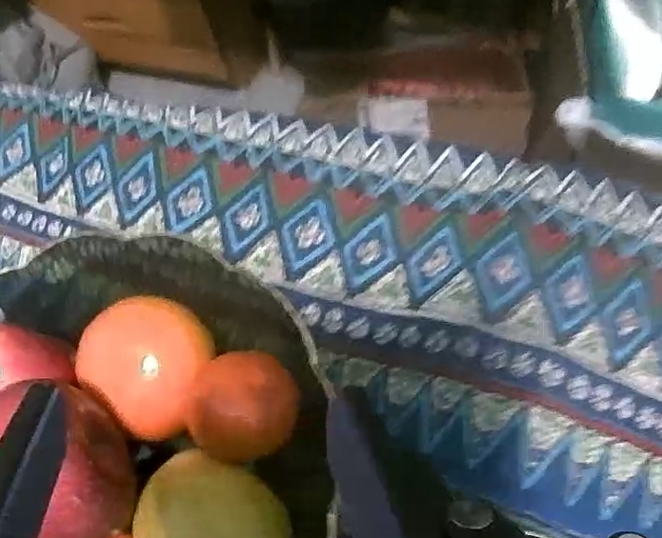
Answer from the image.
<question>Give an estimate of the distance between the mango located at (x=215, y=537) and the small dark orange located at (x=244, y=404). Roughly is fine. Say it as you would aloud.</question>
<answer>Five centimetres.</answer>
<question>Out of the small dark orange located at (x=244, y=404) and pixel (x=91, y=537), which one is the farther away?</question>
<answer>The small dark orange located at (x=244, y=404).</answer>
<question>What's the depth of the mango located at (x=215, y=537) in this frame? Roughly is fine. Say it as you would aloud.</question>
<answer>Nineteen centimetres.</answer>
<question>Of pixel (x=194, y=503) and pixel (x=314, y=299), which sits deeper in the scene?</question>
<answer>Pixel (x=314, y=299).</answer>
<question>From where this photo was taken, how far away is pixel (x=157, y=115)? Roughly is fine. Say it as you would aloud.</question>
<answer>Thirty-four centimetres.</answer>
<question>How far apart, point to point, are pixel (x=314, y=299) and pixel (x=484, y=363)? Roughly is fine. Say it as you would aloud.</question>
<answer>Nine centimetres.</answer>
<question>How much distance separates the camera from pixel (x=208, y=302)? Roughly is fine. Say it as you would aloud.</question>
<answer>Twenty-seven centimetres.</answer>
